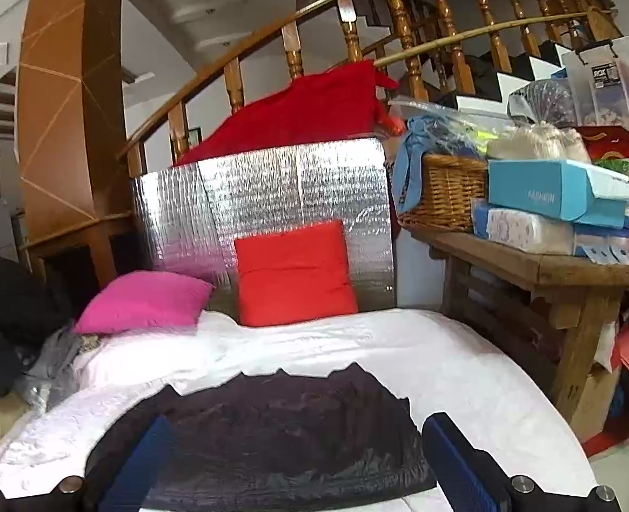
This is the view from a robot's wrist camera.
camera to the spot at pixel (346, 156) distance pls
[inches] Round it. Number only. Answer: 48
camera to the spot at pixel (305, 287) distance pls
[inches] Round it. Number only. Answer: 44
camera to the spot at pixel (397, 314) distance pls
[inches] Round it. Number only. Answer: 40
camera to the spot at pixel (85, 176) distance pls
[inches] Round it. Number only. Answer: 38
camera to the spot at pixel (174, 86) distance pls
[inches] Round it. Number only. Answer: 152
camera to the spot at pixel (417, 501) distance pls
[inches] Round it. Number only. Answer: 13
